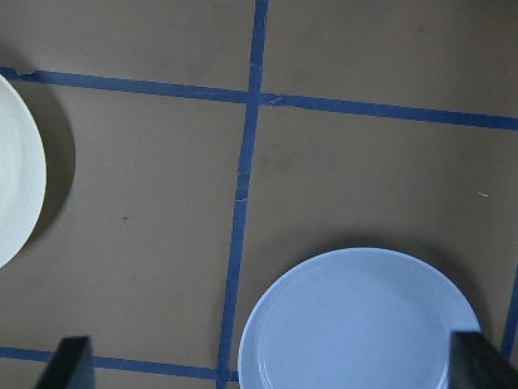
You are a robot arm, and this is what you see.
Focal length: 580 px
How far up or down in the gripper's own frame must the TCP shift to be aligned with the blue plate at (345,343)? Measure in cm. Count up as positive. -15.3
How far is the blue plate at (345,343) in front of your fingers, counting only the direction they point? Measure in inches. 12.6
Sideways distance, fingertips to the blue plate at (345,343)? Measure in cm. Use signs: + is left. -9.0
